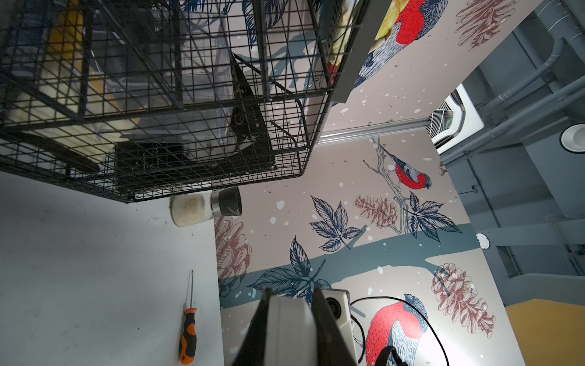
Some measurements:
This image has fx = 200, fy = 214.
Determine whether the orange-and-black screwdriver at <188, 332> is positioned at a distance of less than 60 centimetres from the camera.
Yes
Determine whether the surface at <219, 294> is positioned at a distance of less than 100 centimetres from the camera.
Yes
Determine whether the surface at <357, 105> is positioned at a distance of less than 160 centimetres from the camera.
Yes
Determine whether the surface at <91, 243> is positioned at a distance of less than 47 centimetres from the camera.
Yes
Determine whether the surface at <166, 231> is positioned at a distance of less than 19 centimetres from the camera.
No
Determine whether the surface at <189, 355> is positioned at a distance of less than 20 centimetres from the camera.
No
